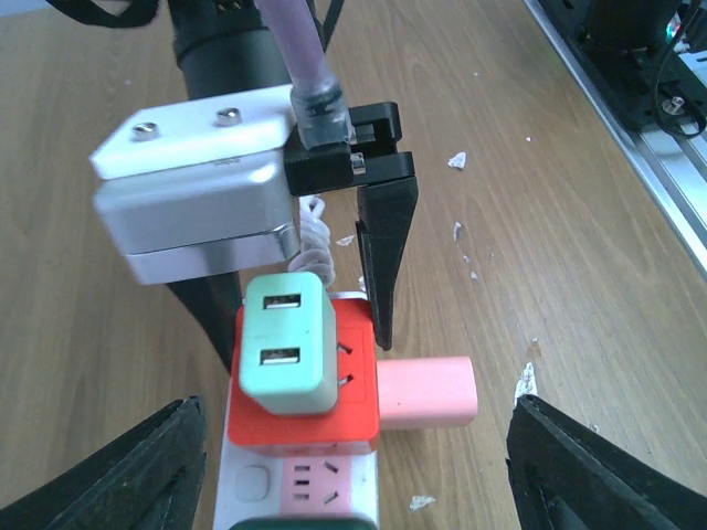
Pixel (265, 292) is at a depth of 14 cm.
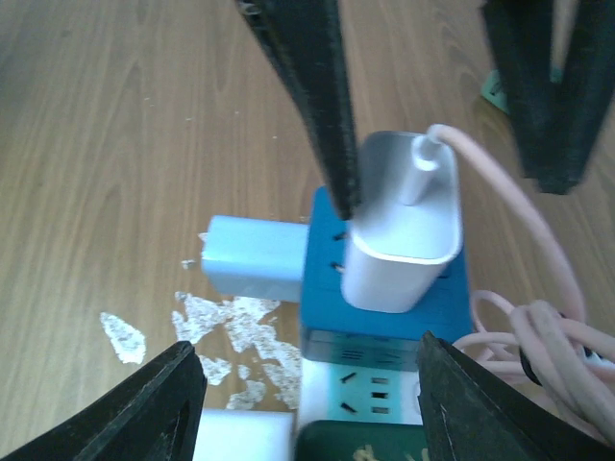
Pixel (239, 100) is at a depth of 29 cm.
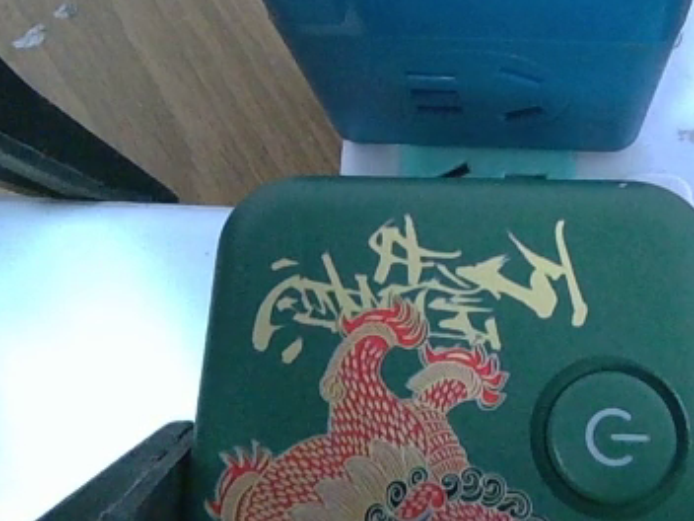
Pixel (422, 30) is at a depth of 10 cm.
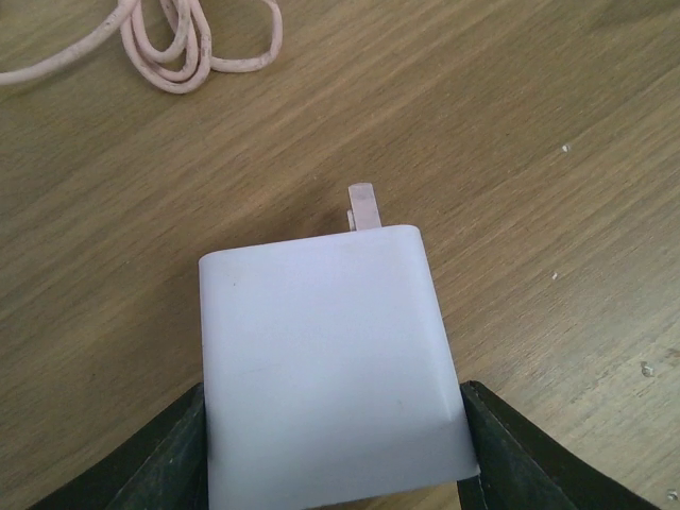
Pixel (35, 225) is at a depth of 12 cm.
